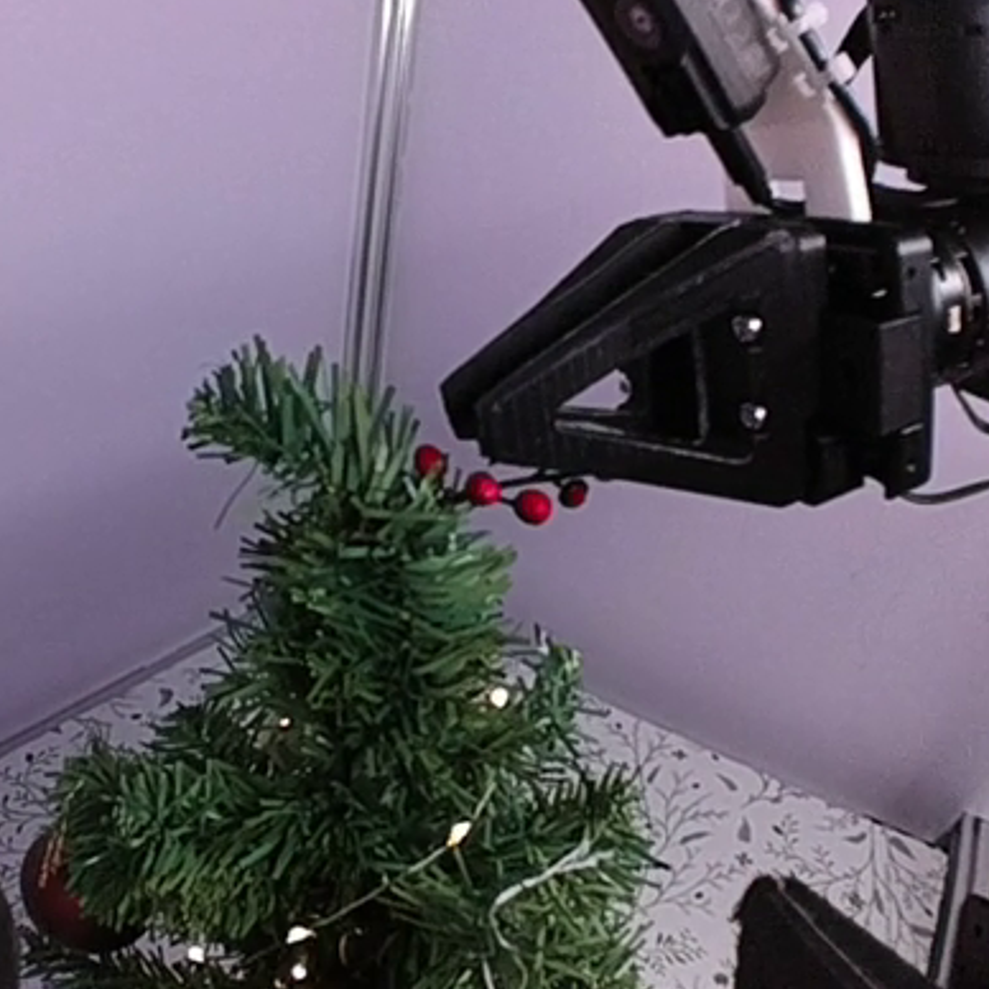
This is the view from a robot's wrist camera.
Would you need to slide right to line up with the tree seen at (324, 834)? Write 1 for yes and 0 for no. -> 0
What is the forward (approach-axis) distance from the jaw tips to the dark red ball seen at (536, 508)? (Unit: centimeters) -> Roughly 12 centimeters.
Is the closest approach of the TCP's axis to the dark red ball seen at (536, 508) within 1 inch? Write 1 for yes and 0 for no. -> 0
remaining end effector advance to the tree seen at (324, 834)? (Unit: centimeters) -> Roughly 10 centimeters.
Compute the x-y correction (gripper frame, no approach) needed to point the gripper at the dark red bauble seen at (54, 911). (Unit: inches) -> 4 inches left, 5 inches down.
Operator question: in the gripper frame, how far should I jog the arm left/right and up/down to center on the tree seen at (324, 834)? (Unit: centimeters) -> 1 centimeter left, 9 centimeters down.
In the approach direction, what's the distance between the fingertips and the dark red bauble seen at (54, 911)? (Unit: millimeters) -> Roughly 101 millimeters.
